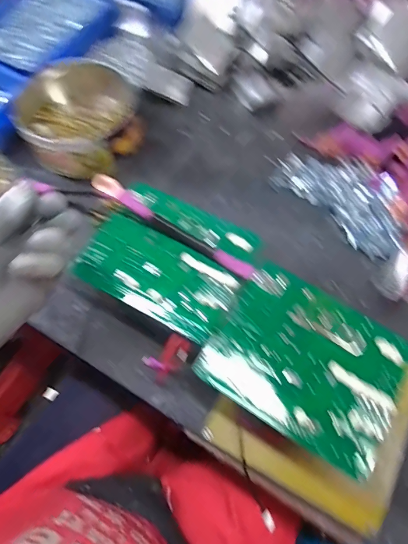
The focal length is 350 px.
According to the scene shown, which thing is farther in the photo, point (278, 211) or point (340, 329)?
point (278, 211)

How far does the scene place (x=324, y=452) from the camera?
0.897 ft

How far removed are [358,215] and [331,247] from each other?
0.052 meters

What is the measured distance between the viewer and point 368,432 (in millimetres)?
279

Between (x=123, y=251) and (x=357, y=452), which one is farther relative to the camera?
(x=123, y=251)

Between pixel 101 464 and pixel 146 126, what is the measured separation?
0.464m

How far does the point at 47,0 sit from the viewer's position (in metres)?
0.554

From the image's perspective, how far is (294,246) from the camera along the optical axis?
0.435 m

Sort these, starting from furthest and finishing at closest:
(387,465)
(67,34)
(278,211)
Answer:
(67,34) → (278,211) → (387,465)

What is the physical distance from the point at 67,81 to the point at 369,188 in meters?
0.439

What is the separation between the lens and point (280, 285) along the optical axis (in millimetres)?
316

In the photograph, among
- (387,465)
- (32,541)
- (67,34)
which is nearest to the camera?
(32,541)

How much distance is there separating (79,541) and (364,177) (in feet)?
1.577

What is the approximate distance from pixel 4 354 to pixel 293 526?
2.661ft

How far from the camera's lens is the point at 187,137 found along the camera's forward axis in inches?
19.46

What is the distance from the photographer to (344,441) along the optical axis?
27.4 centimetres

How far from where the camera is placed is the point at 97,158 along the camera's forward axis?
0.444 metres

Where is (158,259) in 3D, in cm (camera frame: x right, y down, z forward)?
(-4.5, -1.2, 34.9)

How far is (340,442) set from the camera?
0.274 m

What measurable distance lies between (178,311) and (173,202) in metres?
0.122

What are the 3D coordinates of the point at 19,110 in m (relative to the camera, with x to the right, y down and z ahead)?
(-0.256, -0.225, 0.490)

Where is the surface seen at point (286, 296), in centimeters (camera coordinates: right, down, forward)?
(7.3, 2.1, 31.3)

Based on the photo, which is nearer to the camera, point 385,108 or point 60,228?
point 60,228
